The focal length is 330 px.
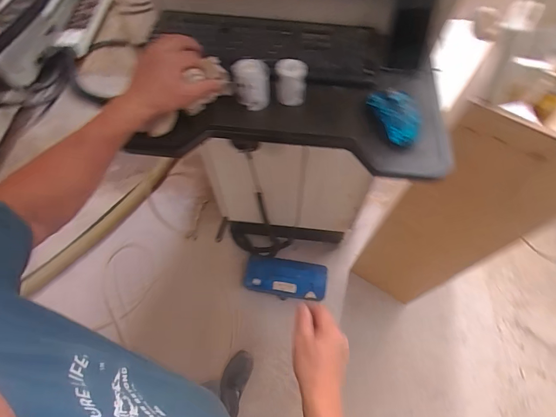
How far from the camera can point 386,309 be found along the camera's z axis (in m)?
1.535

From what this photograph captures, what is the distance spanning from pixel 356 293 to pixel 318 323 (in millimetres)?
1198

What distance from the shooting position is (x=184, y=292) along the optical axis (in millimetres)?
1517

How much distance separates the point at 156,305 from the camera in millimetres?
1477

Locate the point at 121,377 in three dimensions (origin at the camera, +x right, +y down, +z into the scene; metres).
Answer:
(-0.151, 0.163, 0.321)

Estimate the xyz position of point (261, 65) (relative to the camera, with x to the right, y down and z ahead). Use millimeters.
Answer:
(-26, -229, 530)

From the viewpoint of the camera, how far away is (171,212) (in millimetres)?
1694

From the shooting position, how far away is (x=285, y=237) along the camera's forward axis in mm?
1626

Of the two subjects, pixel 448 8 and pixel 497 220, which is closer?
pixel 448 8

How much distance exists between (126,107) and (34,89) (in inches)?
76.37

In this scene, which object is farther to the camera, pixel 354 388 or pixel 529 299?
pixel 529 299

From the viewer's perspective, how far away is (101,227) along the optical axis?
5.364 feet

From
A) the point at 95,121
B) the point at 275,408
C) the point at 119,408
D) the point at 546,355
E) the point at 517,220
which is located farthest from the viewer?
the point at 546,355

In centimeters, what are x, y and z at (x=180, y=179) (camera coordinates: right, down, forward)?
(-51.9, -15.3, 176.1)

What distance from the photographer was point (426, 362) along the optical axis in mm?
1373

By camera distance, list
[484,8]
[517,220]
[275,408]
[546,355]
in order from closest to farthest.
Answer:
[517,220] < [484,8] < [275,408] < [546,355]

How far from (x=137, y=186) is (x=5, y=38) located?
0.941 m

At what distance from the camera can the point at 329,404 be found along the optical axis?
41.3 cm

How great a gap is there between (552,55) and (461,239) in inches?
17.89

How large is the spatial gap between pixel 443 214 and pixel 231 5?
71.1cm

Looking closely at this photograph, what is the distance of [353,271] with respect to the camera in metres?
1.566

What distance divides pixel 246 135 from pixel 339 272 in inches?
47.82
